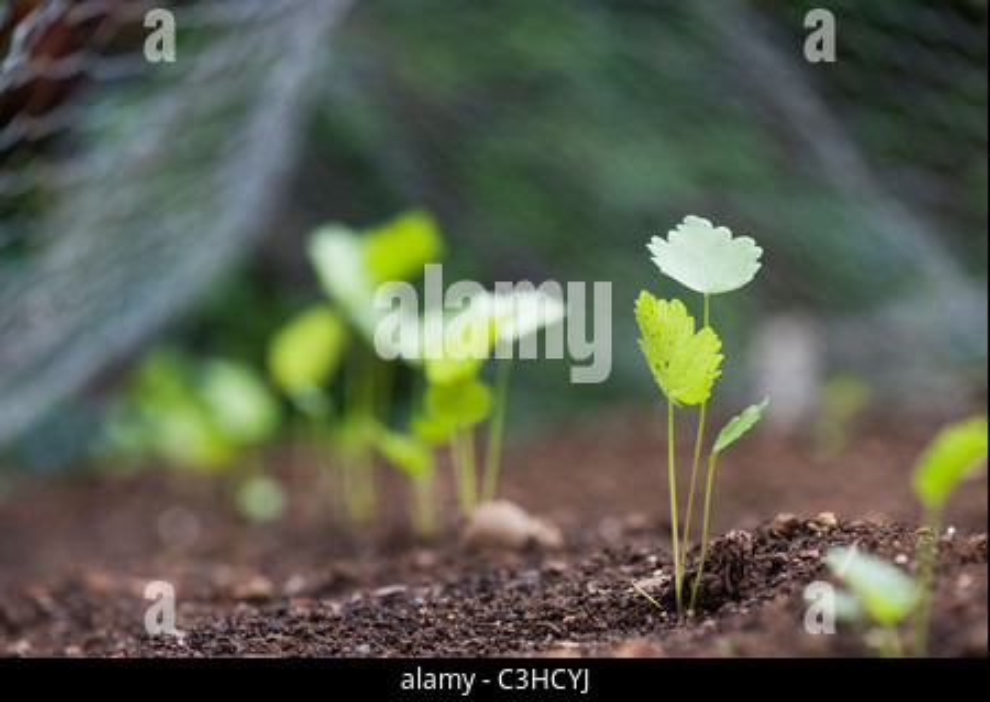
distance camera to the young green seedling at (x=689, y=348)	0.294 m
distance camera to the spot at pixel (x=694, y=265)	0.289 m
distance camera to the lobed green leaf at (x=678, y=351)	0.295 m
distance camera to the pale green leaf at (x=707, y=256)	0.290 m
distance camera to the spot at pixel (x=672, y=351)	0.296 m
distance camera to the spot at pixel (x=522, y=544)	0.408 m
